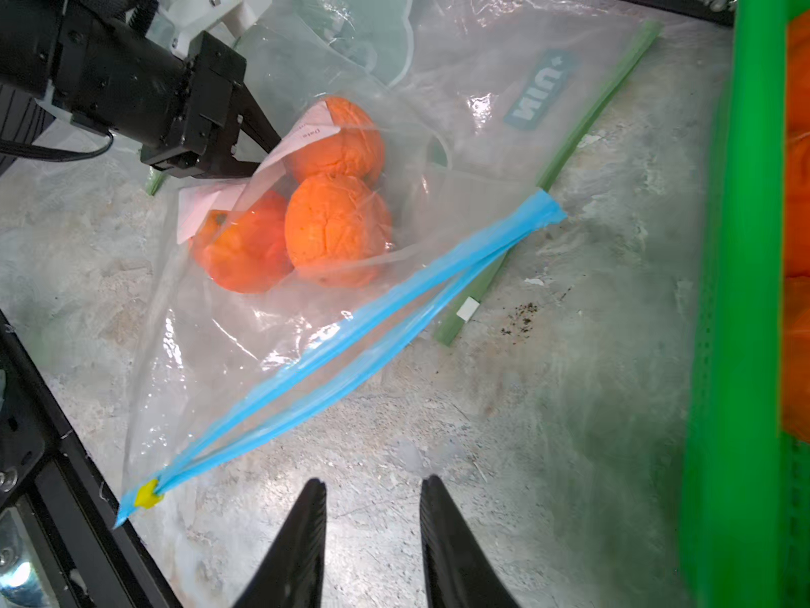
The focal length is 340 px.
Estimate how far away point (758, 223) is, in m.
0.121
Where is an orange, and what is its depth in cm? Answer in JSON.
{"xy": [338, 218], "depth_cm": 20.4}
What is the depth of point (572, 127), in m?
0.255
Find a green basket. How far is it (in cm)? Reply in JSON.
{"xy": [763, 486], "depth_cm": 9.9}
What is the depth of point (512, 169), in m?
0.255
